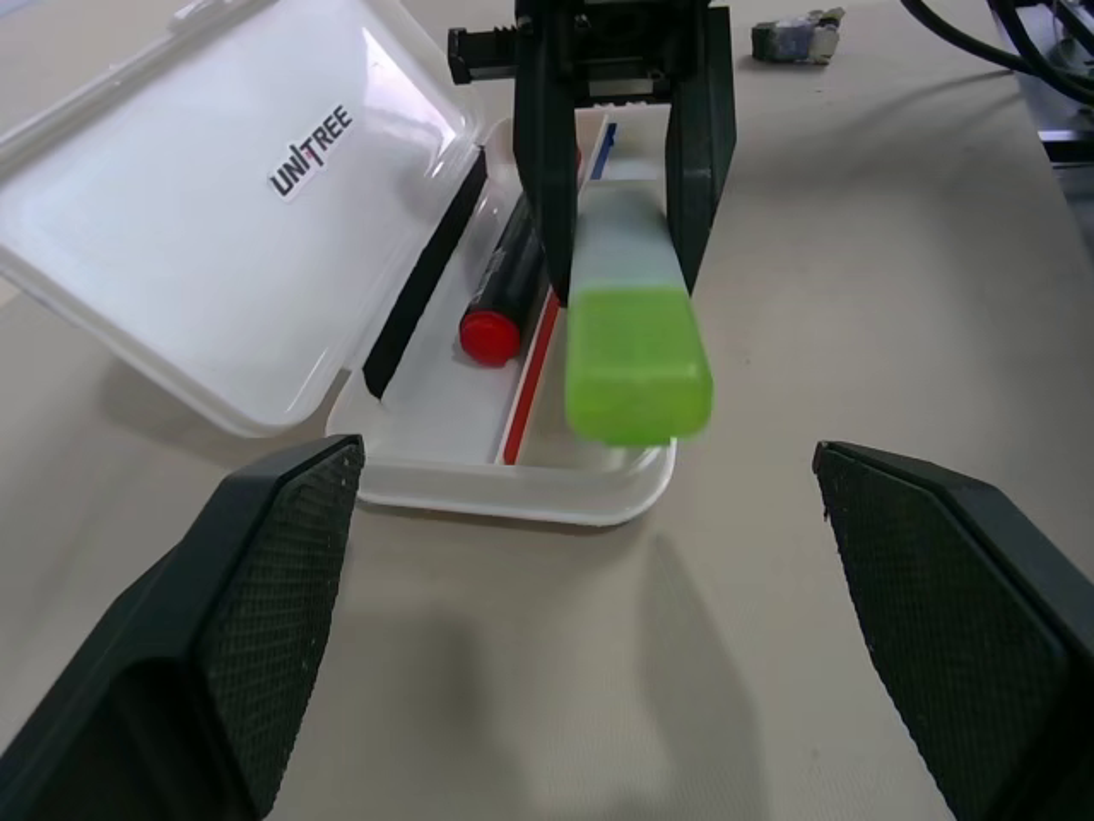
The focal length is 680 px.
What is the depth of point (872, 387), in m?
0.174
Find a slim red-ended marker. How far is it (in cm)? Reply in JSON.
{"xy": [506, 291], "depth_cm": 19.3}
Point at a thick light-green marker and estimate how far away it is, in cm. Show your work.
Location: (629, 336)
Opposite edges: (568, 313), (693, 313)
Span in pixels = 693 − 568 = 125 px
Actual span ≈ 2.5 cm
Depth = focal length × actual span ÷ span in pixels = 680 × 2.5 ÷ 125 = 13.6 cm
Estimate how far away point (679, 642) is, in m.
0.137
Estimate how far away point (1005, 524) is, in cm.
6.9
